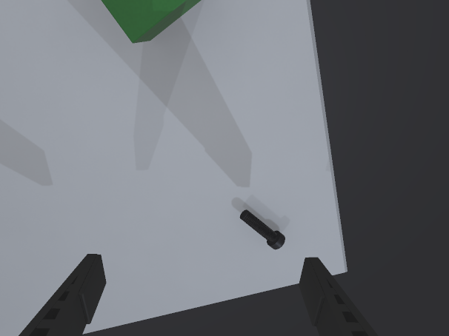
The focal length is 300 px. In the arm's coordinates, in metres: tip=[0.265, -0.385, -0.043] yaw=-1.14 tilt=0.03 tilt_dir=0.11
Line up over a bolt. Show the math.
Bolt: at (264, 229)
Where the gripper would land: (203, 222)
Offset right in the image: about 0.031 m
Offset up in the image: about 0.001 m
Image right, in the arm's axes = (cos(yaw), sin(yaw)) = (cos(-1.14), sin(-1.14)) = (0.418, -0.909)
Image up, in the arm's axes = (-sin(yaw), cos(yaw)) = (0.909, 0.418)
Move = offset right * image right + offset up * image up = 0.031 * (0.418, -0.909) + 0.001 * (0.909, 0.418) = (0.014, -0.028) m
Goal = tip + move = (0.265, -0.385) + (0.014, -0.028) = (0.279, -0.413) m
Length of the move = sqrt(0.014^2 + (-0.028)^2) = 0.031 m
Already lined up (within 0.02 m)? 0.031 >= 0.02, so no
